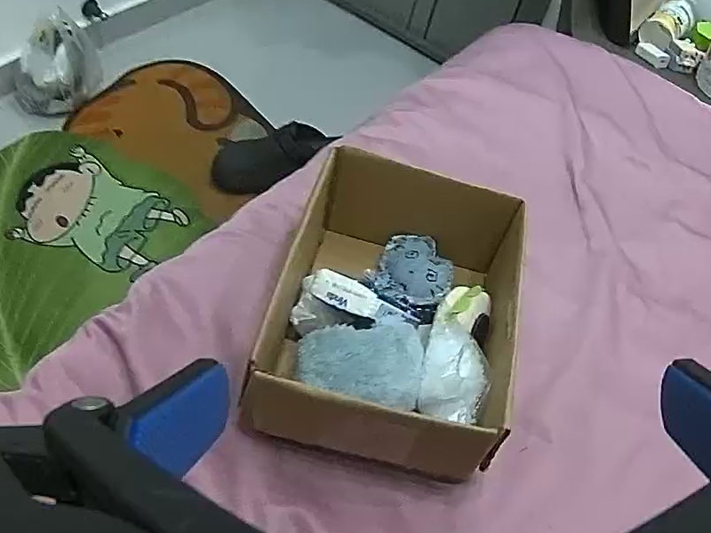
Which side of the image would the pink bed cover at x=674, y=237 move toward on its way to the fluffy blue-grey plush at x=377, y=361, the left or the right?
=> left
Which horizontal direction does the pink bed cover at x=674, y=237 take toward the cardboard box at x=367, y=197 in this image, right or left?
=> left
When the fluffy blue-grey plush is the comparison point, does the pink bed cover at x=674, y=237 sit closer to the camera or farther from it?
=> farther
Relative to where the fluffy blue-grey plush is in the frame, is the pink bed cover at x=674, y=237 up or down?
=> up
